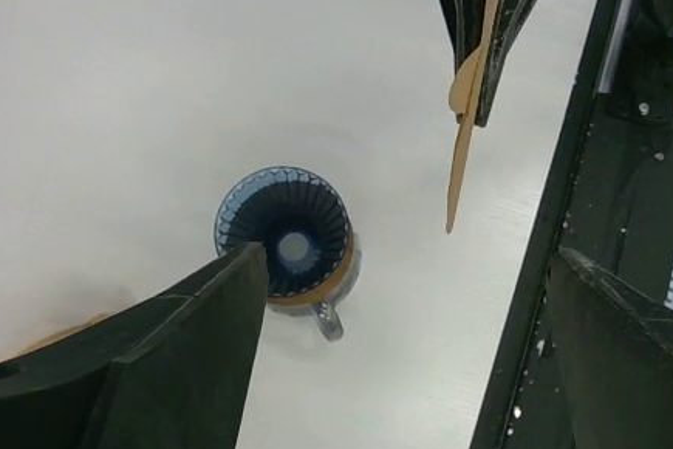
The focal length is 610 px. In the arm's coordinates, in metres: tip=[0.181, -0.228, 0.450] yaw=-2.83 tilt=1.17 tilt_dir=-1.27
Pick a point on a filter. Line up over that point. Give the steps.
Filter: pixel (286, 209)
Spot straight below the gripper: (395, 345)
Offset right in the image ~ -0.088 m
Offset up in the image ~ 0.101 m
Image right, in the arm's axes = (cos(yaw), sin(yaw)) = (cos(-2.83), sin(-2.83)) = (-0.952, -0.307)
Image up, in the arm's axes = (-sin(yaw), cos(yaw)) = (0.307, -0.952)
Move = offset right * image right + offset up * image up = -0.088 * (-0.952, -0.307) + 0.101 * (0.307, -0.952) = (0.115, -0.069) m
Goal = tip + move = (0.181, -0.228) + (0.115, -0.069) = (0.296, -0.297) m
Length of the move = sqrt(0.115**2 + (-0.069)**2) = 0.134 m
Lined up before moving (within 0.02 m)? 0.134 >= 0.02, so no
